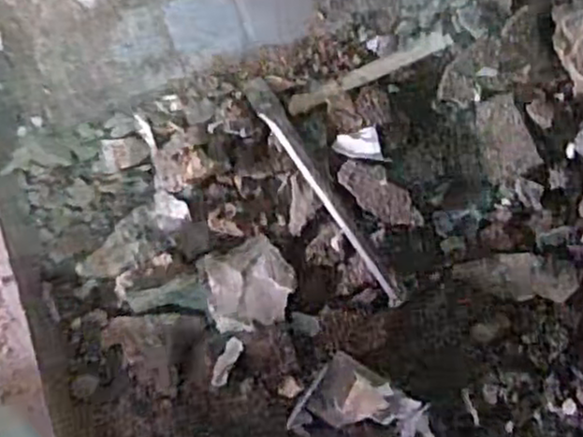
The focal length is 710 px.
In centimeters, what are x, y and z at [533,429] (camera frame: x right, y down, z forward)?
(23.3, 20.1, 68.1)

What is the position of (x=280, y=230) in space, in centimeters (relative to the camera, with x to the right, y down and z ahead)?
(-0.9, 1.1, 67.2)

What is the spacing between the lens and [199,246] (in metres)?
0.678

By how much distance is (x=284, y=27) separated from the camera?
65.2 centimetres

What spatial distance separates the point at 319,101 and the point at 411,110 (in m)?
0.084

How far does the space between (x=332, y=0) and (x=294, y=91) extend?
0.296 ft

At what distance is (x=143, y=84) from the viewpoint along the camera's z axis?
68.5cm

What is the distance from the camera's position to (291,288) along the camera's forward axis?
2.206ft

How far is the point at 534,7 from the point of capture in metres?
0.624

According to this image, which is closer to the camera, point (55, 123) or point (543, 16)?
point (543, 16)

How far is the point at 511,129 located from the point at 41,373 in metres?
0.488

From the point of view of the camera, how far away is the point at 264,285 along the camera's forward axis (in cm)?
67.3

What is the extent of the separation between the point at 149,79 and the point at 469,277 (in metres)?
0.355

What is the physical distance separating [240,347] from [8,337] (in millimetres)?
211

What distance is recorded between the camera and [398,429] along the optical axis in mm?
681

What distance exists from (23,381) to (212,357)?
174mm

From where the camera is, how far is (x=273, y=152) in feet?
2.165

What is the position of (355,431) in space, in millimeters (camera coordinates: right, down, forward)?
(62, 202, 685)

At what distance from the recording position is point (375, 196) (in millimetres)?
632

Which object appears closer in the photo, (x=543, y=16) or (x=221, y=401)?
(x=543, y=16)
